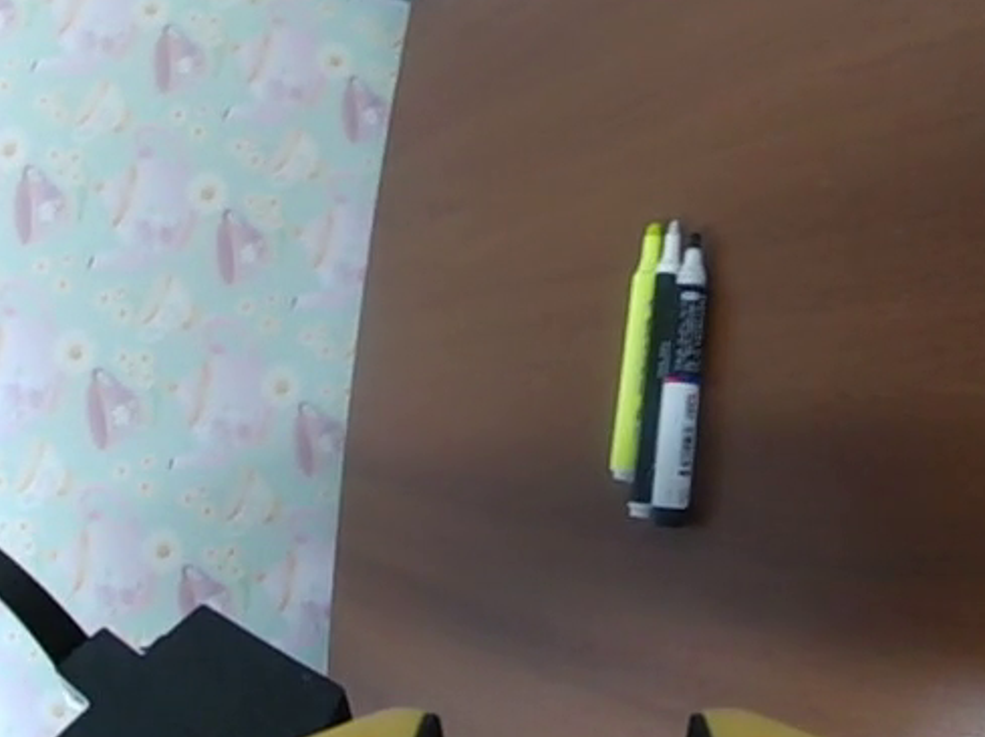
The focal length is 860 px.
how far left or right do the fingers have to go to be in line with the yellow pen 2.4 cm to the right
